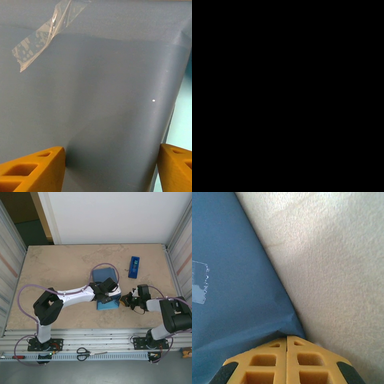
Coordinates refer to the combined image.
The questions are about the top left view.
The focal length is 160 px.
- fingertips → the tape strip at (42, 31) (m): 0.087
